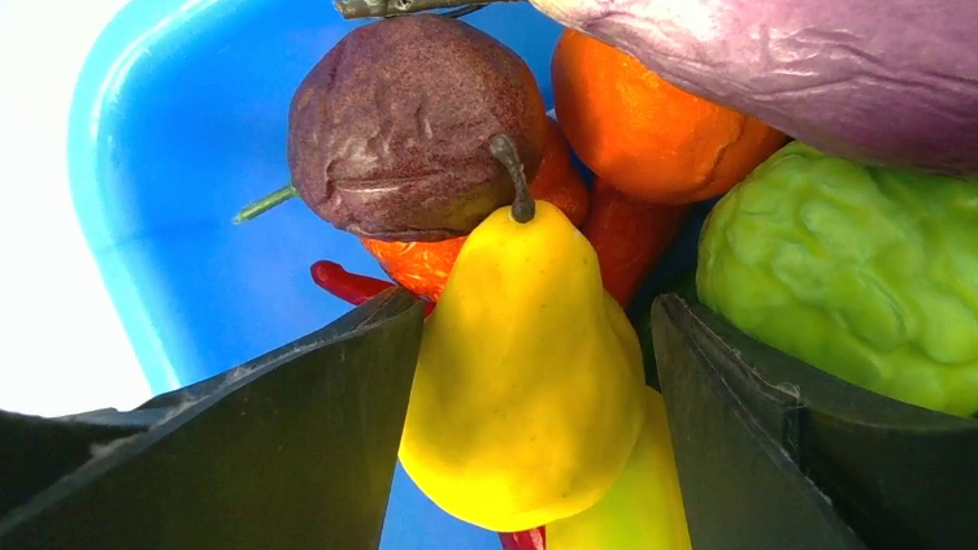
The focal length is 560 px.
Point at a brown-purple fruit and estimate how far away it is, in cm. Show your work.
Location: (403, 121)
Edges: (290, 128), (544, 128)
Size in pixels = 544 - 290 = 254 px
Physical size ≈ 5.5 cm
Depth = focal length × physical size / size in pixels = 560 × 5.5 / 254 = 12.1 cm
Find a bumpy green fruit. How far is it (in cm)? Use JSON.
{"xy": [883, 277], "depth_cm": 10.2}
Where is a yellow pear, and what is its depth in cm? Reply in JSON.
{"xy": [526, 368], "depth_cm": 11.7}
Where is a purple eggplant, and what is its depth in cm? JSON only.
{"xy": [844, 17], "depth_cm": 8.2}
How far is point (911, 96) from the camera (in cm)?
8.2
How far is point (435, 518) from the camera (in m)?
0.177
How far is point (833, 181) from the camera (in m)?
0.106
